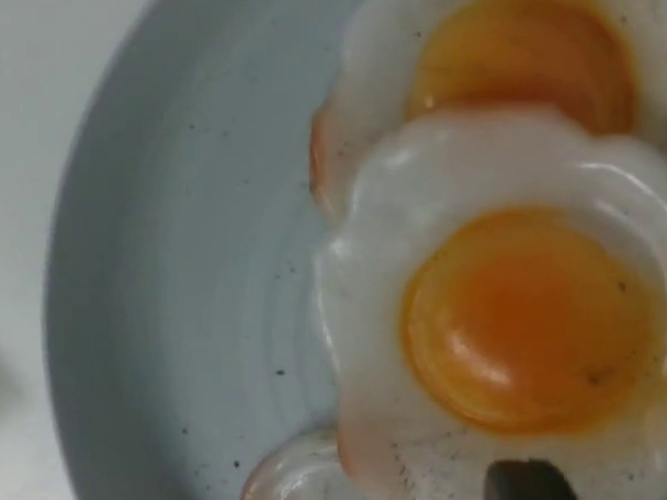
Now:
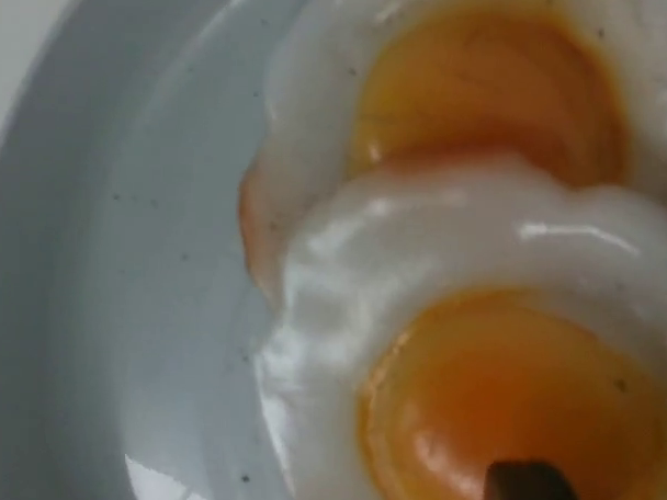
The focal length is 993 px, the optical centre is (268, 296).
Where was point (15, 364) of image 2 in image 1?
[88, 261]
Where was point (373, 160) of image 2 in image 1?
[428, 106]
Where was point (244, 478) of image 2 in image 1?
[278, 372]
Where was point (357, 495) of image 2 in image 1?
[393, 375]
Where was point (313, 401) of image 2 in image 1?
[365, 293]
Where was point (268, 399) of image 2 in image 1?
[323, 292]
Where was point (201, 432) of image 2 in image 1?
[244, 332]
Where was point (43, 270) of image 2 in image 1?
[122, 181]
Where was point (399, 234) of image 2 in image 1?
[456, 160]
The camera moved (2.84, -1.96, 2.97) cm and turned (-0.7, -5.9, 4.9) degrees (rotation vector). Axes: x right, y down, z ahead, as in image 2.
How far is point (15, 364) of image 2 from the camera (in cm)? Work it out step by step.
In image 1: (88, 261)
Lens distortion: small
Without the rotation = (88, 261) rotated by (0.7, 5.9, -4.9) degrees = (189, 260)
Shift in x = 189 - 15 = 174 px
Pixels from centre = 189 - 268 = -79 px
Depth = (focal length * move right - pixels from centre * move ahead) / shift = (993 * 2.84 - (-79) * 2.97) / 174 = (2820.12 - (-234.63)) / 174 = 3054.75 / 174 = 17.6 cm
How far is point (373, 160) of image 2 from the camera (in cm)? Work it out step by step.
In image 1: (428, 106)
Lens distortion: small
Without the rotation = (428, 106) rotated by (0.7, 5.9, -4.9) degrees = (518, 71)
Shift in x = 518 - 373 = 145 px
Pixels from centre = 518 - 268 = 250 px
Depth = (focal length * move right - pixels from centre * move ahead) / shift = (993 * 2.84 - 250 * 2.97) / 145 = (2820.12 - 742.5) / 145 = 2077.62 / 145 = 14.3 cm
